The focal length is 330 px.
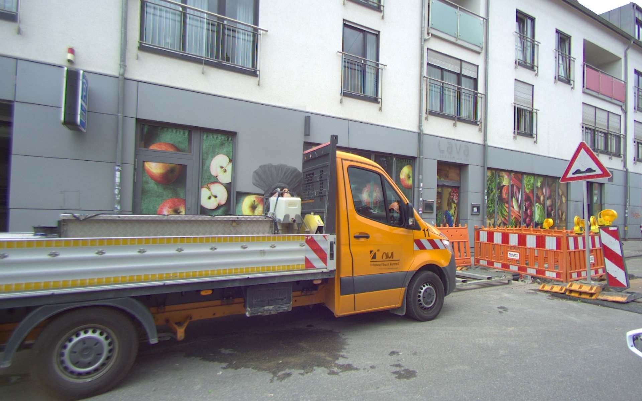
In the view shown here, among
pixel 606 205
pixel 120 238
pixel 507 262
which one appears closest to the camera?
pixel 120 238

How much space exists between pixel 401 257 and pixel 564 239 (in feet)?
15.4

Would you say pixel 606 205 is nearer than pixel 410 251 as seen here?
No

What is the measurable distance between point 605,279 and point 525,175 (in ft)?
29.6

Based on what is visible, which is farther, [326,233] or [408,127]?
[408,127]

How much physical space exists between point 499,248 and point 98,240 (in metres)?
9.31

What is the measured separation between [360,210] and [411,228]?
93 centimetres

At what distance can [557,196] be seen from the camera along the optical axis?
15.0m

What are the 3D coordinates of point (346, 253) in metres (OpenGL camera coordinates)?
(0.27, -0.58, -3.97)

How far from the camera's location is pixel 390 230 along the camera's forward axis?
14.3 ft

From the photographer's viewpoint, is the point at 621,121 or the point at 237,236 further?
the point at 621,121

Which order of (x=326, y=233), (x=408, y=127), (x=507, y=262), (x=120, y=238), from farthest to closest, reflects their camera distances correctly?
(x=408, y=127), (x=507, y=262), (x=326, y=233), (x=120, y=238)

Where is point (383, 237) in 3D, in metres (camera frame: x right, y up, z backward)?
(0.77, -0.43, -4.28)

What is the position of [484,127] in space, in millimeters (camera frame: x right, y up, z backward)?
(6073, 2724, -12431)

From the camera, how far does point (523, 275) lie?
8487mm

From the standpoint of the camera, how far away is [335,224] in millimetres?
3961

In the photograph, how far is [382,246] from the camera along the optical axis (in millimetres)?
4235

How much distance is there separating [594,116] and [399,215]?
18.0 meters

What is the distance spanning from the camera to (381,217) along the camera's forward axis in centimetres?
420

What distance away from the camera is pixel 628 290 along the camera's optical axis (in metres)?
5.52

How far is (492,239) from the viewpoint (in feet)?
26.5

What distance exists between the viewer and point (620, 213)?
57.7 ft

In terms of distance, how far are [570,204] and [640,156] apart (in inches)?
323
